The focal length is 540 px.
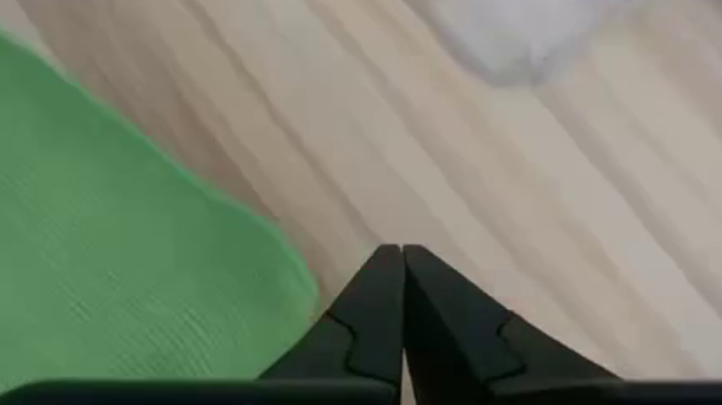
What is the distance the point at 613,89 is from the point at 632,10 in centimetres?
4.6

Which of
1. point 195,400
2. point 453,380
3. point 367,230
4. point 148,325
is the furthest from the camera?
point 367,230

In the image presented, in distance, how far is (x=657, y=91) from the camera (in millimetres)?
243

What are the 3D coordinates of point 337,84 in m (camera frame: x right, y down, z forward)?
(-0.009, -0.046, 0.209)

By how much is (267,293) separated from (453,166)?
3.35 inches

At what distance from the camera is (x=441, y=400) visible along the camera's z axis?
3.09 inches

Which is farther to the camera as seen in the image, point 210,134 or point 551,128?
point 551,128

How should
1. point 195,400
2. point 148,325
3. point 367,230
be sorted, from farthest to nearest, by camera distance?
point 367,230
point 148,325
point 195,400

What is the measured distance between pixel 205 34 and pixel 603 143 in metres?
0.17

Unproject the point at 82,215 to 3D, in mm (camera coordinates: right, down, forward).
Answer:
(-91, 4, 177)

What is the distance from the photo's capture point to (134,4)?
0.653ft

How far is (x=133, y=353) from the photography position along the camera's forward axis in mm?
170

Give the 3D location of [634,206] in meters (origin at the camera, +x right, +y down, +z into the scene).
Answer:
(0.113, 0.002, 0.225)

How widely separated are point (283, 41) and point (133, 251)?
9.6 centimetres

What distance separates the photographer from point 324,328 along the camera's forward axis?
7.1cm

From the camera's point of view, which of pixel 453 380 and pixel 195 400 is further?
pixel 453 380

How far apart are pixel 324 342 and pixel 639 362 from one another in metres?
0.18

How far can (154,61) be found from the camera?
0.20m

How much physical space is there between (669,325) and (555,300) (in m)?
0.05

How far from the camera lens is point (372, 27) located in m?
0.22

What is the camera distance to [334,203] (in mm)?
197

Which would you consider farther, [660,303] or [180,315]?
[660,303]

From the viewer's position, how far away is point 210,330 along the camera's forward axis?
17.7 cm
